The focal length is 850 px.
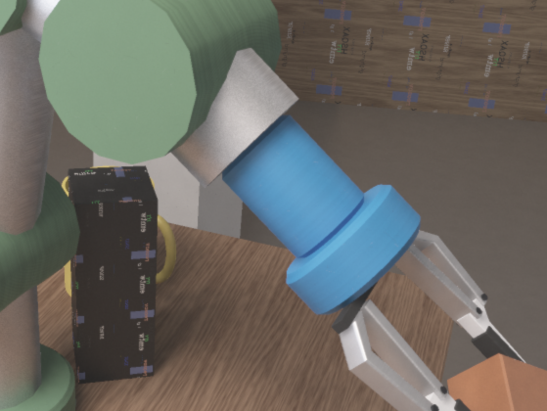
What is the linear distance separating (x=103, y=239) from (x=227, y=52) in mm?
285

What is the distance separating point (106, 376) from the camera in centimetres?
74.3

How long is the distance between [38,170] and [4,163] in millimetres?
30

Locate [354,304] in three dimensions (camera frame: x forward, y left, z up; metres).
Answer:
(0.454, -0.043, -0.053)

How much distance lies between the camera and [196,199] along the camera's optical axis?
6.675 ft

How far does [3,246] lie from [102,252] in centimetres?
11.9

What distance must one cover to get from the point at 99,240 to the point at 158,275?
0.564ft

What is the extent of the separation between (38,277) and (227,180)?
221 millimetres

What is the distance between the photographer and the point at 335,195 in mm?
459

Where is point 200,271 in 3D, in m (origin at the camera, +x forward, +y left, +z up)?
(0.925, 0.080, -0.072)

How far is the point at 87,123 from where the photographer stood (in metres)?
0.452

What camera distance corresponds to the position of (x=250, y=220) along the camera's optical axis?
2.871 meters

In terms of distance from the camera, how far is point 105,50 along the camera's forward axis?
16.89 inches

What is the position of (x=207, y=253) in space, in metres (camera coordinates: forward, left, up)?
(0.960, 0.074, -0.055)

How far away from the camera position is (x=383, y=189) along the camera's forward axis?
46.8 cm

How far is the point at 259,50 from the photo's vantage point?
0.476 m

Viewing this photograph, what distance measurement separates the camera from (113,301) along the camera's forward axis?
2.330 feet

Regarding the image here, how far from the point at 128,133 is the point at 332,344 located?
43.9 cm
